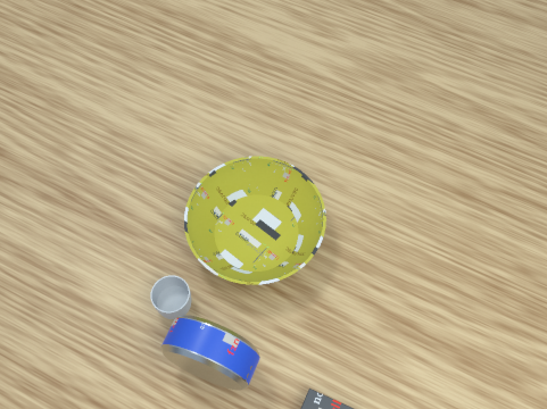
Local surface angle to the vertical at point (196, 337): 78°
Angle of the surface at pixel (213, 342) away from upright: 81°
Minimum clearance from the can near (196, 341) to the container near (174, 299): 16 mm
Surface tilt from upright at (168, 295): 89°
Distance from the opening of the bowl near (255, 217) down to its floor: 36 mm
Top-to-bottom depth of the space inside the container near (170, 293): 23 mm
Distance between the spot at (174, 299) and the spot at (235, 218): 105 mm
